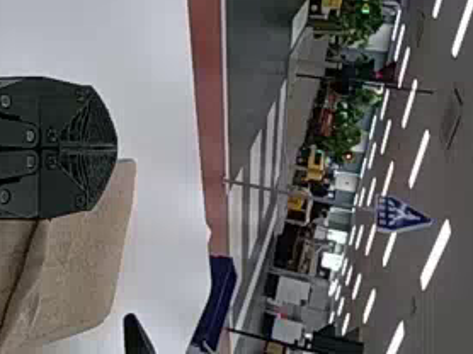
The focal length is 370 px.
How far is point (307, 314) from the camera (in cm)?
849.5
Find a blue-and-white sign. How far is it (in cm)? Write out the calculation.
Pixel: (398, 218)
Edges: (376, 214), (424, 214)
Span in the image = 424 - 376 = 48 px
Actual span ≈ 44.6 cm
Distance = focal length × actual span / span in the image = 370 × 44.6 / 48 = 343.8 cm
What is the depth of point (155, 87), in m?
0.507
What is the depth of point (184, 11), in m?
0.555
